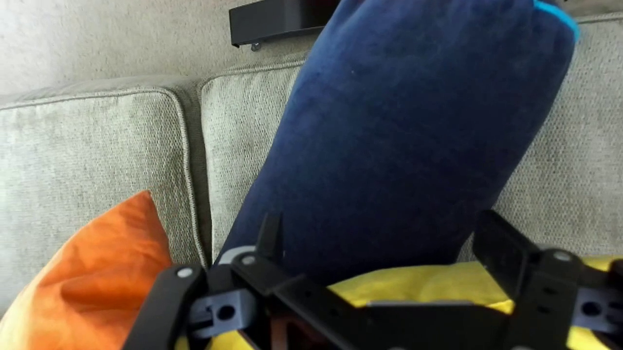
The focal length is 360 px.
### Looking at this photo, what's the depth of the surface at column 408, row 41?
~205 mm

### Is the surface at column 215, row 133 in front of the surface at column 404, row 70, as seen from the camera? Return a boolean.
false

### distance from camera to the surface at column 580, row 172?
~315 mm

